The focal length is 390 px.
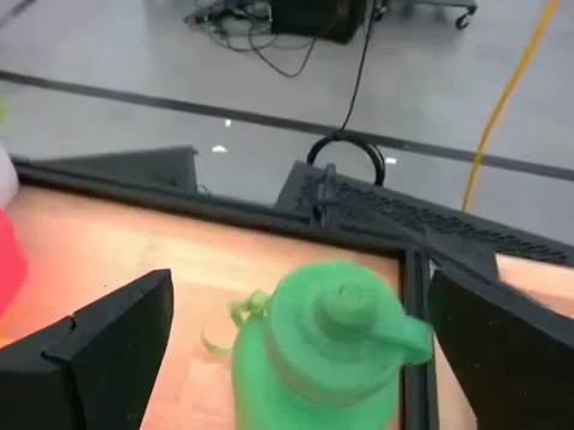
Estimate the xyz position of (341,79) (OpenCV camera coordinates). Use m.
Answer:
(0.266, -0.673, 1.956)

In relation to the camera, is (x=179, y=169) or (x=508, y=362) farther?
(x=179, y=169)

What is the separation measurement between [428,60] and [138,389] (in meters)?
2.33

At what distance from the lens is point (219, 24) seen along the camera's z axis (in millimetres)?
2188

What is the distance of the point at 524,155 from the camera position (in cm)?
169.0

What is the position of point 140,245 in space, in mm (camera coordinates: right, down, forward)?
(-129, 27, 334)

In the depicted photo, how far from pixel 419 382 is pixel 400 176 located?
1387mm

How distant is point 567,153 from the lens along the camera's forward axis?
1.71m

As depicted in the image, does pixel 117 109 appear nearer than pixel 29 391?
No

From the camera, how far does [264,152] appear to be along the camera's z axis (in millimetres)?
1612

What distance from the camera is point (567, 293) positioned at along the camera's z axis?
342 mm

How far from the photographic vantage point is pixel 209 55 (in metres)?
2.00

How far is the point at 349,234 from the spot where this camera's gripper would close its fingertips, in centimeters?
24.0

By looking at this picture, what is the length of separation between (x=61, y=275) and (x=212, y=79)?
5.703 ft

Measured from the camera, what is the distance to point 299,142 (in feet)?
5.46

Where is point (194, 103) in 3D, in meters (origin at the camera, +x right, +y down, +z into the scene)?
(-0.426, -0.512, 1.760)

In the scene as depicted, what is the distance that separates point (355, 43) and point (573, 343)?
2.33 metres

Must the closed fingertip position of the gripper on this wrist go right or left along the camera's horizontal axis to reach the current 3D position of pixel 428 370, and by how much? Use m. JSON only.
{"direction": "right", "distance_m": 0.096}

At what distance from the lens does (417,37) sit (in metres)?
2.24

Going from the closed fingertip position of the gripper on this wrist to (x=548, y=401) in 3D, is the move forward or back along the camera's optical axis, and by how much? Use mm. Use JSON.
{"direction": "back", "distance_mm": 40}

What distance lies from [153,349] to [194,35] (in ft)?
7.57

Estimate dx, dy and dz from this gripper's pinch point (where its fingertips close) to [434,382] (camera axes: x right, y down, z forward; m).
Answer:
(0.098, 0.097, 0.164)

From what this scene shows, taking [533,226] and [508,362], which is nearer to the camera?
[508,362]

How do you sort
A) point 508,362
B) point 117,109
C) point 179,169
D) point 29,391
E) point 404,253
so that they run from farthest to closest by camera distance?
1. point 117,109
2. point 179,169
3. point 404,253
4. point 508,362
5. point 29,391

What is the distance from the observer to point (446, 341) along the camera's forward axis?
3.88 inches

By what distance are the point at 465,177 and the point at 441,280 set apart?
1.66 m

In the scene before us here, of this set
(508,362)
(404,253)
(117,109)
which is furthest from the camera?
(117,109)
